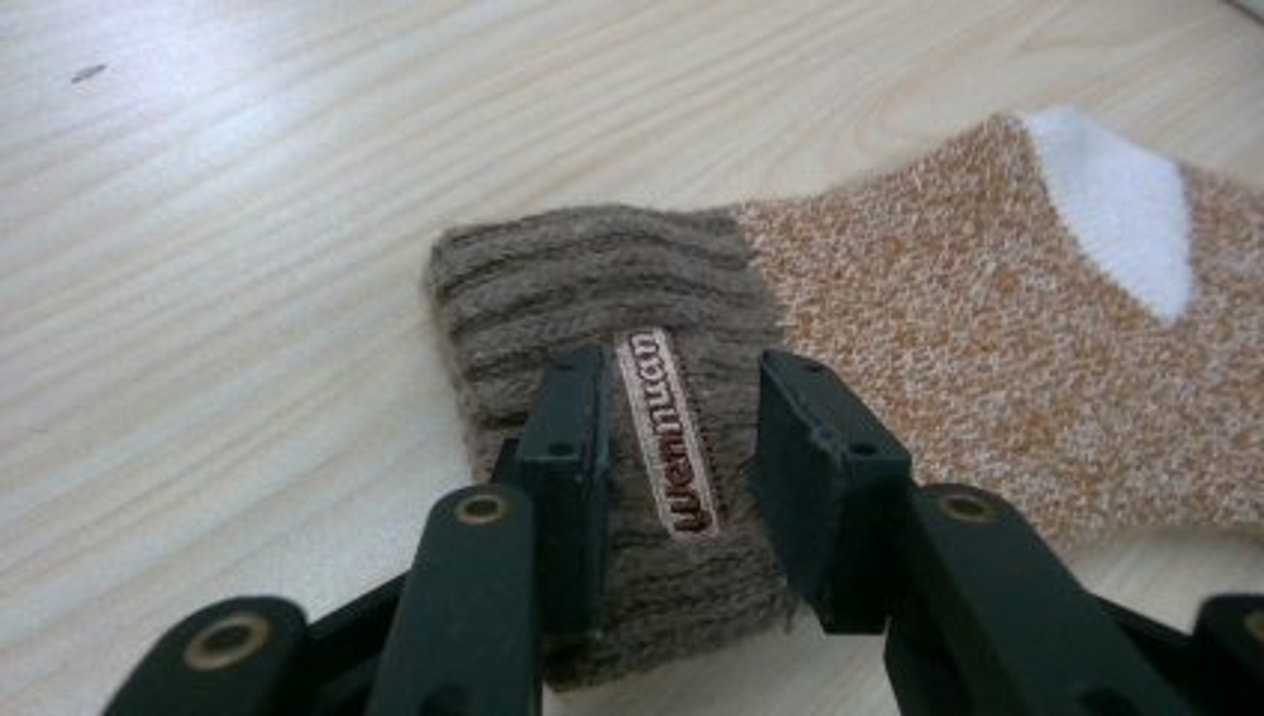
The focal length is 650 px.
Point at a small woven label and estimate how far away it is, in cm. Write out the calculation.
Pixel: (666, 419)
Edge pixels: (639, 442), (696, 427)
Size in the image = √((696 - 639)² + (442 - 427)²) = 59 px
Real size ≈ 1.1 cm
Depth = focal length × real size / size in the image = 650 × 1.1 / 59 = 12.1 cm
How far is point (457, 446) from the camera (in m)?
0.14
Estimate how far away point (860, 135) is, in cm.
19.4
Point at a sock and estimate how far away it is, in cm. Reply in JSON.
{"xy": [1021, 284], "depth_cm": 16.9}
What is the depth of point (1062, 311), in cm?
16.7
